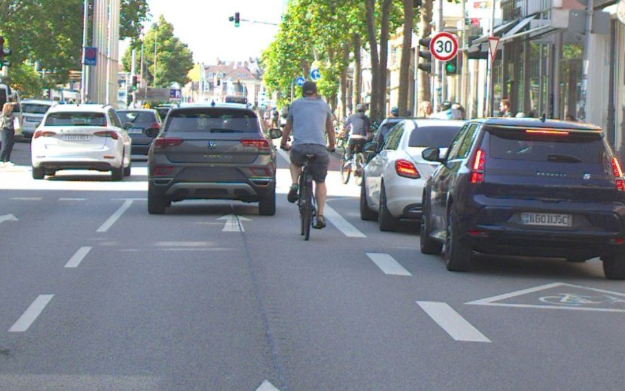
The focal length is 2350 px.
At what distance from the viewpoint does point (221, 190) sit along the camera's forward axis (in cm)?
3146

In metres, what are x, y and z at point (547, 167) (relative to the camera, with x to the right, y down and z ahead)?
(2.22, -0.27, 22.20)

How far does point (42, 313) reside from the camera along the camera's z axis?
1708 cm

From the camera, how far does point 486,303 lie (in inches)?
746

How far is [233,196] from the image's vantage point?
3185 centimetres

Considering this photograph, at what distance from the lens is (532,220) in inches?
871

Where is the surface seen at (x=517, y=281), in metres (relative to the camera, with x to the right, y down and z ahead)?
(1.88, 0.78, 21.64)

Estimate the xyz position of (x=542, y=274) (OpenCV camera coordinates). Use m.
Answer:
(2.22, 0.75, 22.73)

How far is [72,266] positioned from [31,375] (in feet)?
27.8

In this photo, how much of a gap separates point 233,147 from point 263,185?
63 cm

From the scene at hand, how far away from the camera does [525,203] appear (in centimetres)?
2204

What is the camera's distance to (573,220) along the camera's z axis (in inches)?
871

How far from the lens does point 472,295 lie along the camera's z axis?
19.7 meters

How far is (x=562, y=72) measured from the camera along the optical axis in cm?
7069
